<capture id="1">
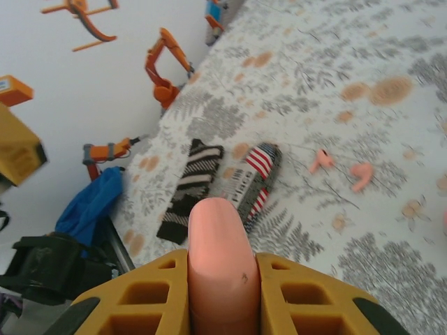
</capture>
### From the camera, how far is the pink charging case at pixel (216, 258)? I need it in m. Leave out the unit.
0.078

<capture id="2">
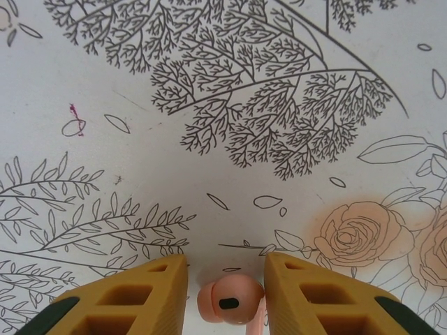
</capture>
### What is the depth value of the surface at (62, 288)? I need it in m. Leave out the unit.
0.095

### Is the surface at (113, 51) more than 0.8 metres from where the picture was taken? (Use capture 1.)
No

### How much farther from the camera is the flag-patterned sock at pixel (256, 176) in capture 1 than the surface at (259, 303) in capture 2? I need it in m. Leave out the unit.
0.240

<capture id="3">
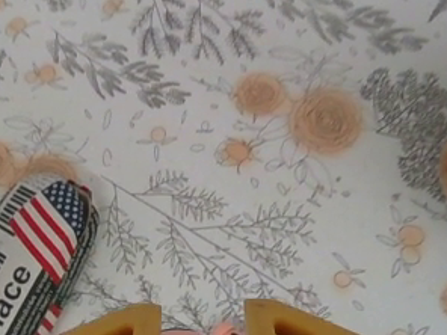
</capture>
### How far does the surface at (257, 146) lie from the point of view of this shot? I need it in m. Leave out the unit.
0.345

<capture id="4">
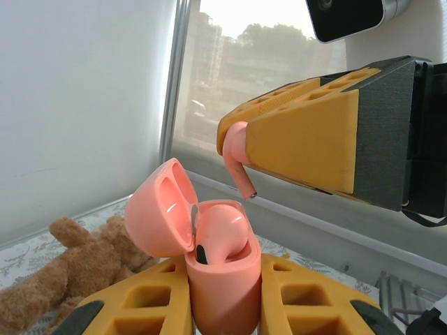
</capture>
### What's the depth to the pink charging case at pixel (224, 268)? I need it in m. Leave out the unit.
0.072

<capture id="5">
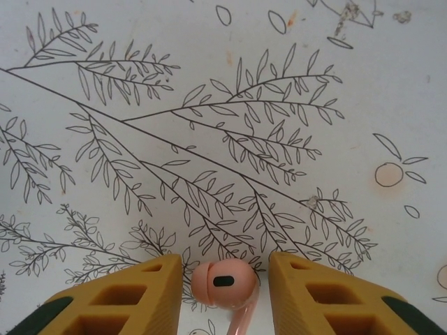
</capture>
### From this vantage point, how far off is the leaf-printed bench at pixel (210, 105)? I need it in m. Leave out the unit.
0.085

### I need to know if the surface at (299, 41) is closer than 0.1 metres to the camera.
Yes

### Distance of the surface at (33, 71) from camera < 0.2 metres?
Yes

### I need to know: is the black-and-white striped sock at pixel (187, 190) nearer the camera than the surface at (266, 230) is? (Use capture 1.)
No

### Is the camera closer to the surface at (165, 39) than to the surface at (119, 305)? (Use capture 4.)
No

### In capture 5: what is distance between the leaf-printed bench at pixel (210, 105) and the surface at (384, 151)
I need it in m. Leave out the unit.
0.056

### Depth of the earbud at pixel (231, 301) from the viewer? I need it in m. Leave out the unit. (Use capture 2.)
0.086

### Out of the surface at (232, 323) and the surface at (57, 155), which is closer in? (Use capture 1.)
surface at (232, 323)

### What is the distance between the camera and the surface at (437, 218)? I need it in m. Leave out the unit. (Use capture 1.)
0.221

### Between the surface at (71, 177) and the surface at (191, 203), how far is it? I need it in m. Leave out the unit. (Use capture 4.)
0.739

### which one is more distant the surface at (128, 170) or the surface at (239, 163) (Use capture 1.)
surface at (128, 170)

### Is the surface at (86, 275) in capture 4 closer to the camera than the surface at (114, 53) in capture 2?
No

